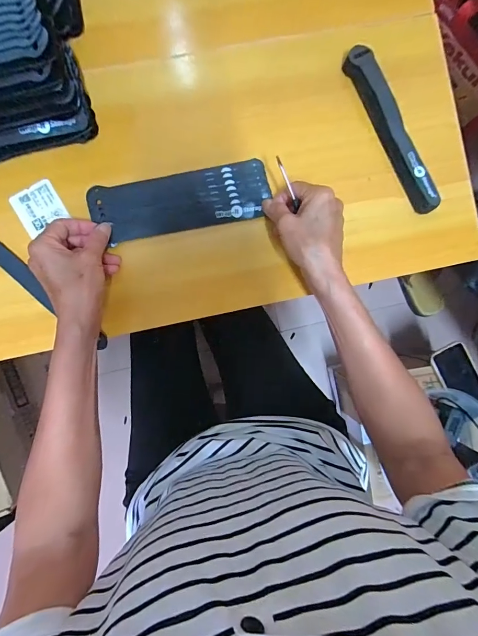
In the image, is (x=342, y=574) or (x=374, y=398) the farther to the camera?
(x=374, y=398)

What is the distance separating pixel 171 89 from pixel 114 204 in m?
0.148

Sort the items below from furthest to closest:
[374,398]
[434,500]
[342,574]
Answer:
[374,398] > [434,500] > [342,574]

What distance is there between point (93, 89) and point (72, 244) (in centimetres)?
17.9

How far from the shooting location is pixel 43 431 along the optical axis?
0.298m

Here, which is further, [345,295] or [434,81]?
[434,81]

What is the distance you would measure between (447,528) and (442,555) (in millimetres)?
31

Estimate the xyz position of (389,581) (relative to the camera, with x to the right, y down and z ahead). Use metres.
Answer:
(0.083, 0.145, 0.185)

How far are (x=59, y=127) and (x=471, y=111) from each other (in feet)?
2.789

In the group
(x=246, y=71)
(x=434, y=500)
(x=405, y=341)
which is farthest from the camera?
(x=405, y=341)

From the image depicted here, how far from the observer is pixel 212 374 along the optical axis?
53.5 centimetres

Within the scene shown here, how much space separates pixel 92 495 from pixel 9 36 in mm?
400

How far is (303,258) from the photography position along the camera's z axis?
1.045 feet

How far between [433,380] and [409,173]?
0.508m

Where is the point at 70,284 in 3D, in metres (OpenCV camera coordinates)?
(-0.156, -0.031, 0.311)

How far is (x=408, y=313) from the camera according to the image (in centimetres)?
91.4

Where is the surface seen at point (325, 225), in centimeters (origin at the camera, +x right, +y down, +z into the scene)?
(8.3, -8.8, 32.1)

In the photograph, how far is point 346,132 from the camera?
392mm

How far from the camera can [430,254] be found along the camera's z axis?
1.307 feet

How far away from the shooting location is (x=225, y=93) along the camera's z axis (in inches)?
15.14

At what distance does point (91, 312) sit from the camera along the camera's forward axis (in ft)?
1.039

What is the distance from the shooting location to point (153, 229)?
1.274ft
